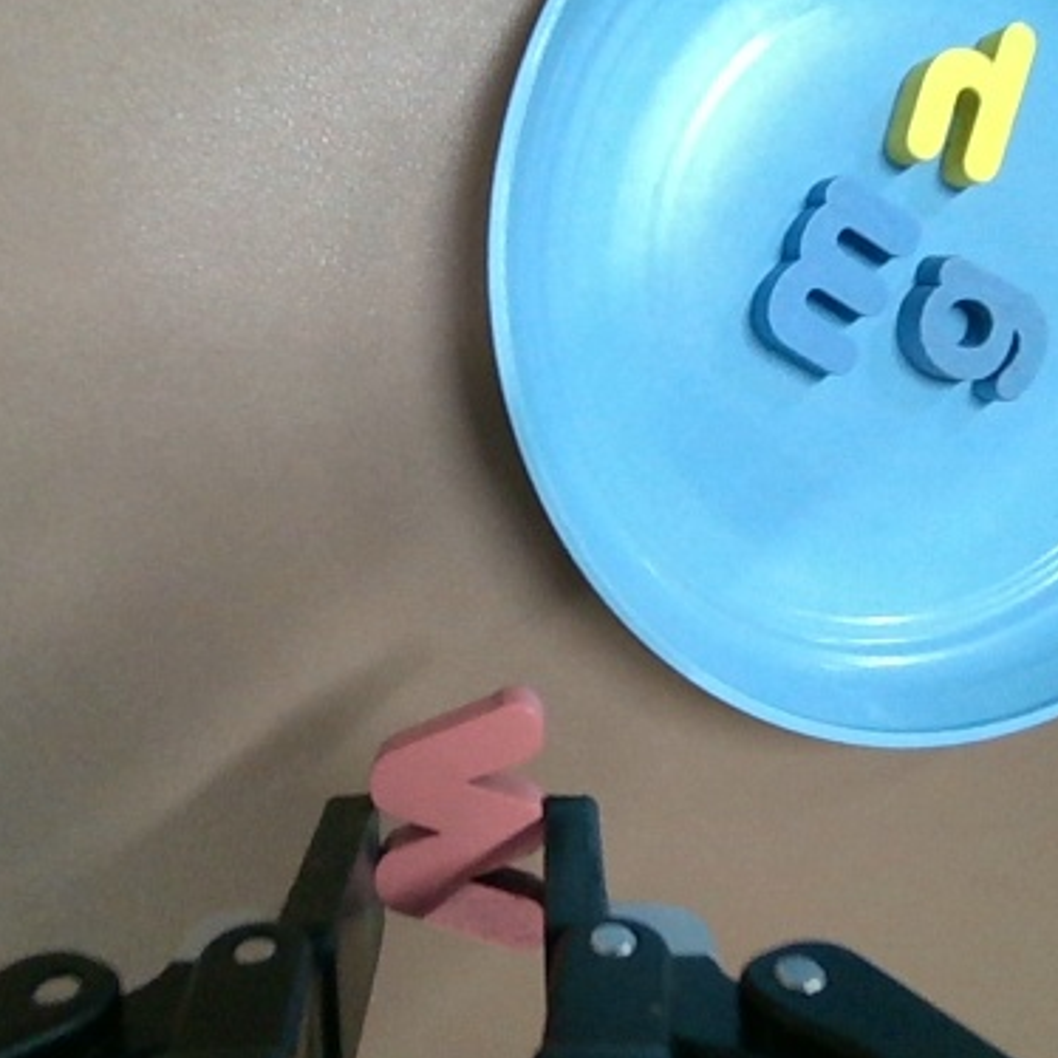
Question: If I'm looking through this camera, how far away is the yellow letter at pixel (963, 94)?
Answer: approx. 22.7 centimeters

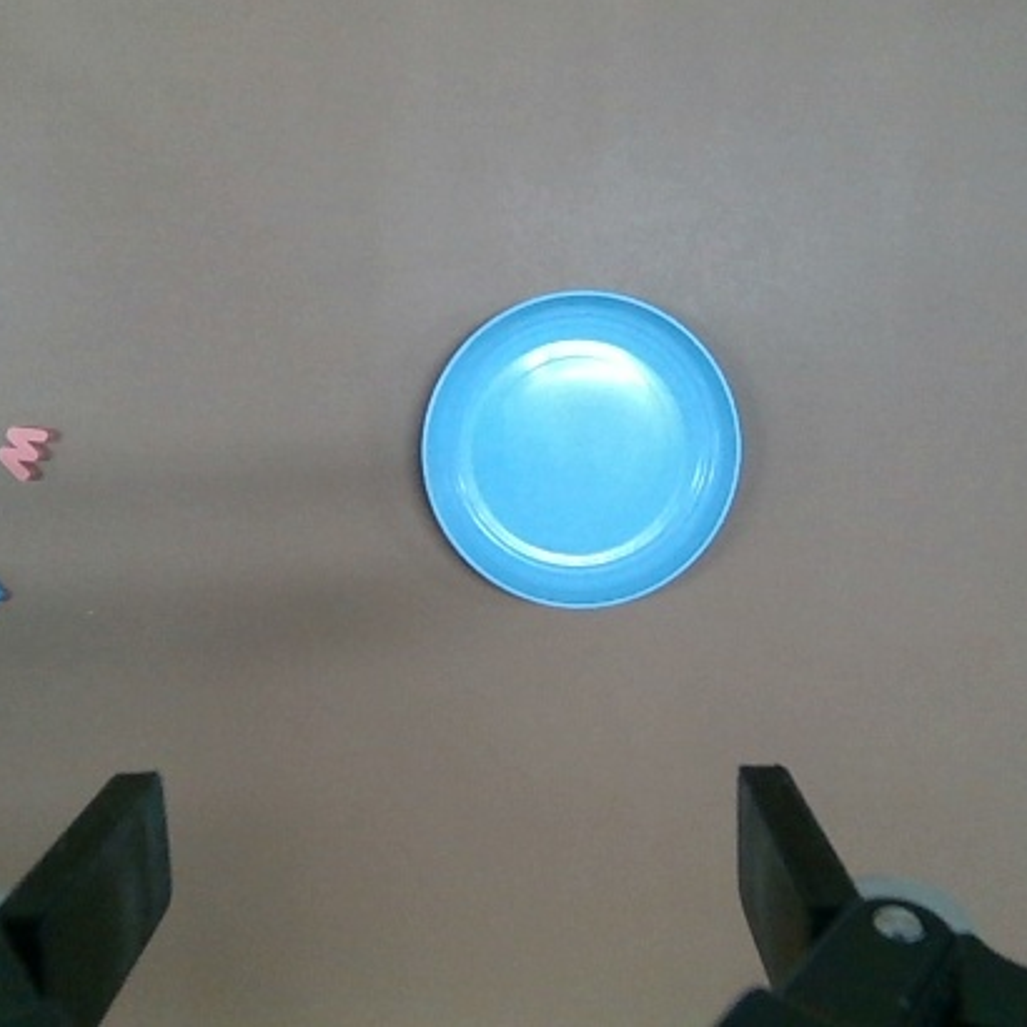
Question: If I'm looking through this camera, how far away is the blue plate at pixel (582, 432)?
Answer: approx. 61.9 centimeters

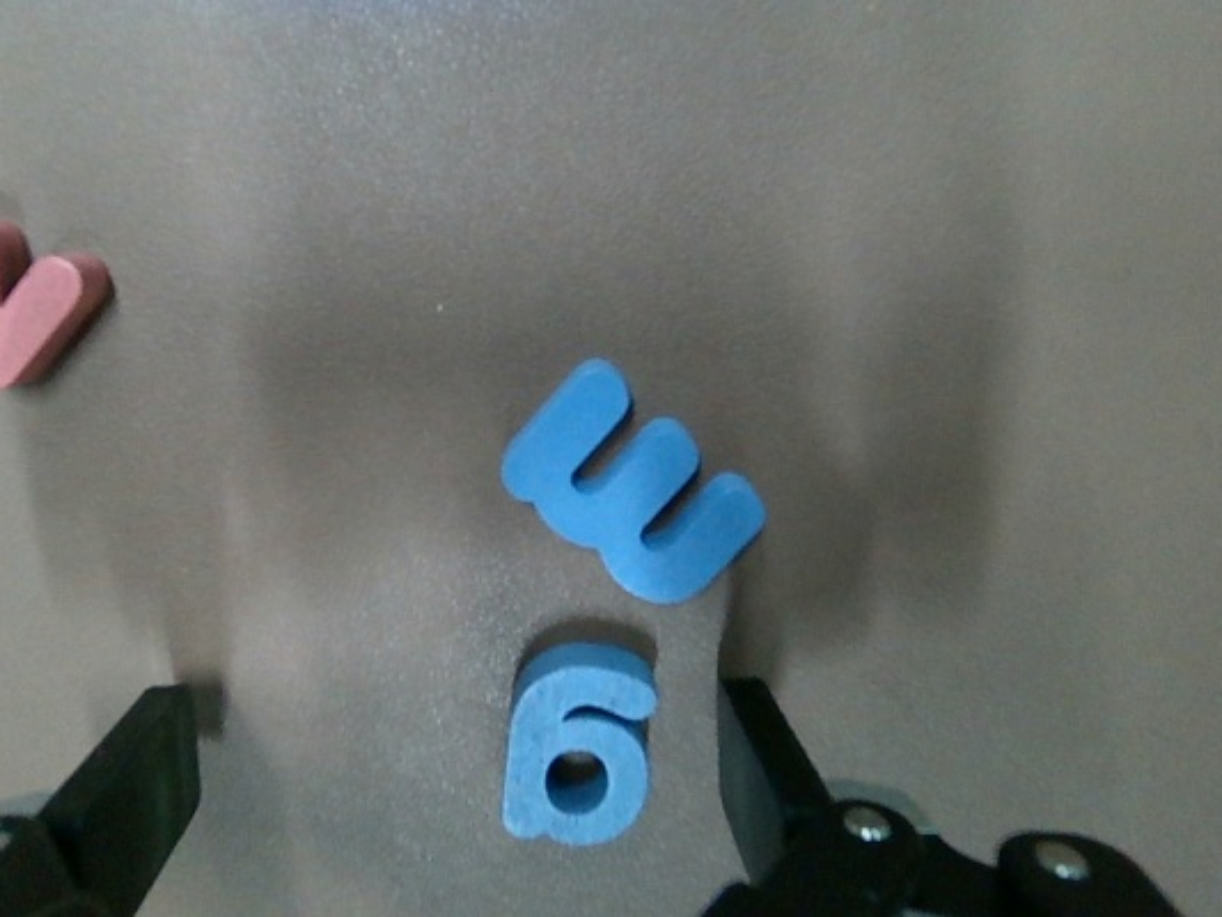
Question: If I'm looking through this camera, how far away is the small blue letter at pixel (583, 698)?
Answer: approx. 14.0 centimeters

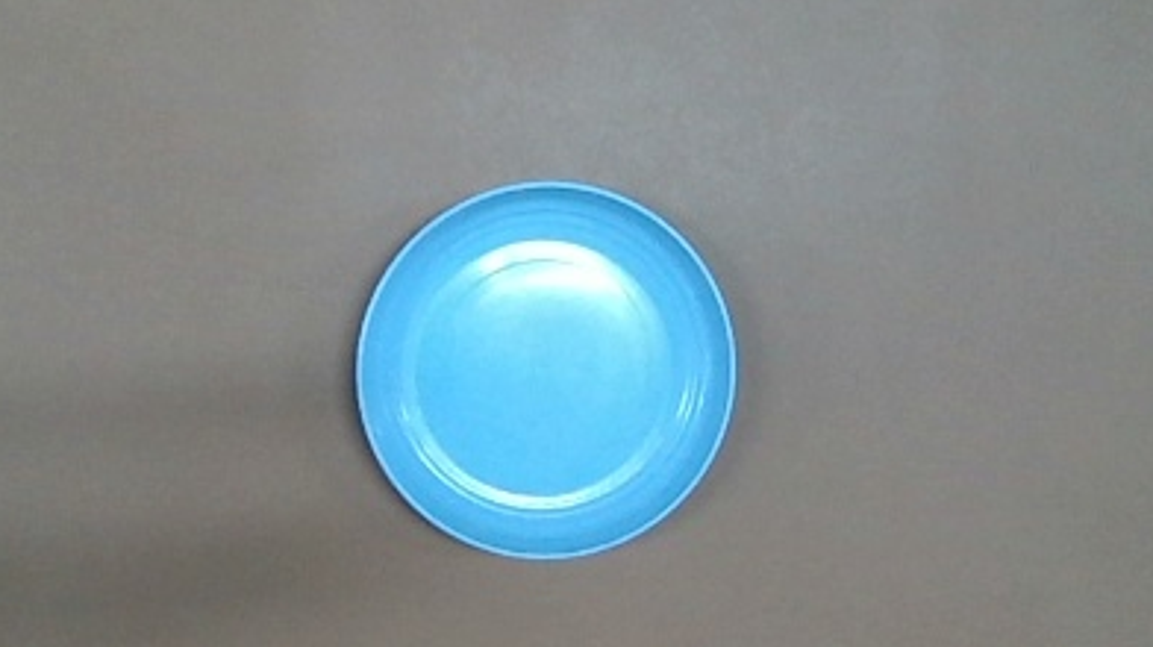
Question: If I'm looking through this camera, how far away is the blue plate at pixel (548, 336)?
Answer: approx. 60.9 centimeters

